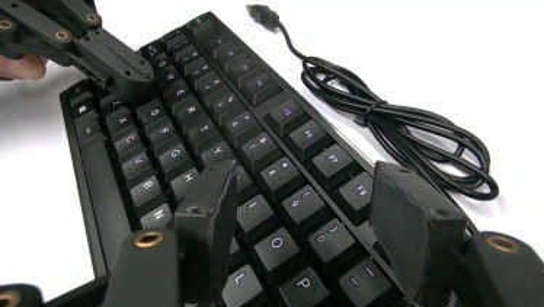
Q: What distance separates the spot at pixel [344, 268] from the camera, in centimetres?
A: I'd say 11.4 cm.
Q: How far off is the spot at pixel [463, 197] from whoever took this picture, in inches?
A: Estimated at 5.5 in.
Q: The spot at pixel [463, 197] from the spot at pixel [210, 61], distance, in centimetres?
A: Around 16.3 cm, point to point.
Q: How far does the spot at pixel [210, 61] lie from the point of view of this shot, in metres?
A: I'd estimate 0.207 m.
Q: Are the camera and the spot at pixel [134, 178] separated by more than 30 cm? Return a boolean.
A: false
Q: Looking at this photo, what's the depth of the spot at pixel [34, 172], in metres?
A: About 0.204 m from the camera.
